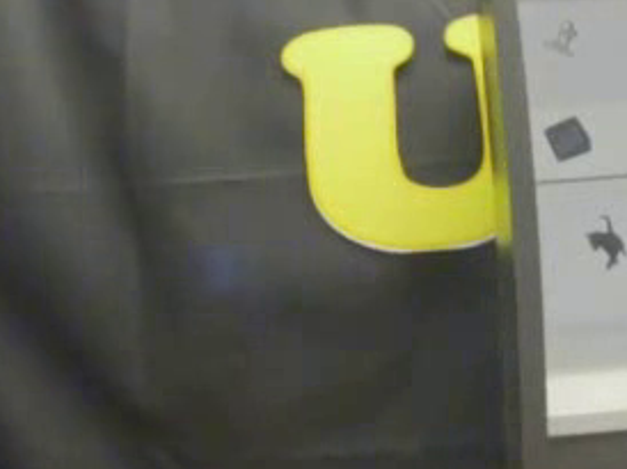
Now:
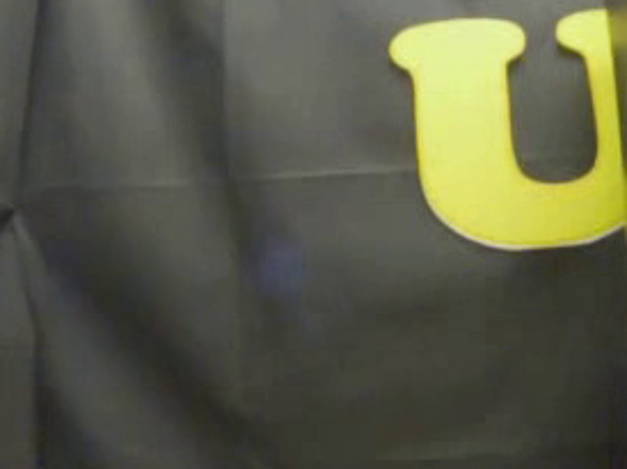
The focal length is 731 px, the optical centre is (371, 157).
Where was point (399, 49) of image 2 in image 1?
[290, 56]
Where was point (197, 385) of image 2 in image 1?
[105, 382]
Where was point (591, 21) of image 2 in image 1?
[476, 25]
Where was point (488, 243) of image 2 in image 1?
[373, 246]
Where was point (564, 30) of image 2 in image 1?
[452, 34]
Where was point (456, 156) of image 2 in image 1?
[343, 161]
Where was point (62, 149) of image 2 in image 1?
out of view
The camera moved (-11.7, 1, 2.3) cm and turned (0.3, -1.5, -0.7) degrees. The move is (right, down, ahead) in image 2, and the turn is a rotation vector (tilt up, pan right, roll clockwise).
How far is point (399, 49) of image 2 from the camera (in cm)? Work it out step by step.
Match in image 1: (290, 56)
Lens distortion: too large to triangulate
Estimated depth ≈ 93.8 cm
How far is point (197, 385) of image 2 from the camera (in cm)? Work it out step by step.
Match in image 1: (105, 382)
Lens distortion: too large to triangulate
Estimated depth ≈ 90.7 cm
